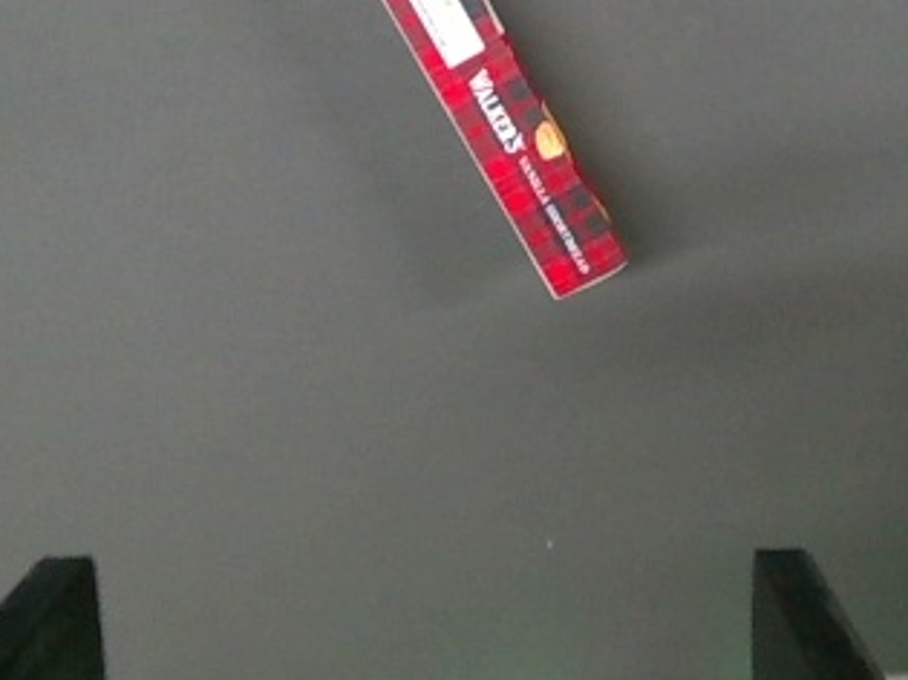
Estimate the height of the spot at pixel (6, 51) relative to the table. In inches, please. 0.0 inches.
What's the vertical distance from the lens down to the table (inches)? 24.8 inches.
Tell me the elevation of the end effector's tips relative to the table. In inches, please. 19.2 inches.
